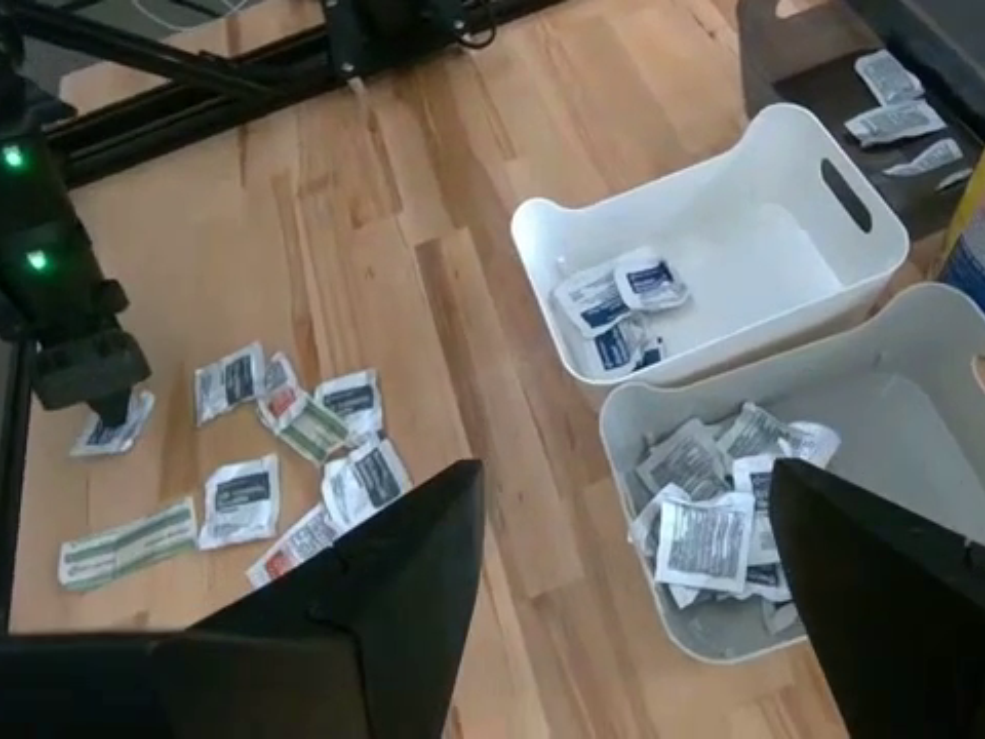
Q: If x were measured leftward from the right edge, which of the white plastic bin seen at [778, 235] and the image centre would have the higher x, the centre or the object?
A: the centre
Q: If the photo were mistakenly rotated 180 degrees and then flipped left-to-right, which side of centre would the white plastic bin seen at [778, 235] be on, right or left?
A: right
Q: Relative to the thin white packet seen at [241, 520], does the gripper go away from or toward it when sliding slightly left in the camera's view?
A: toward
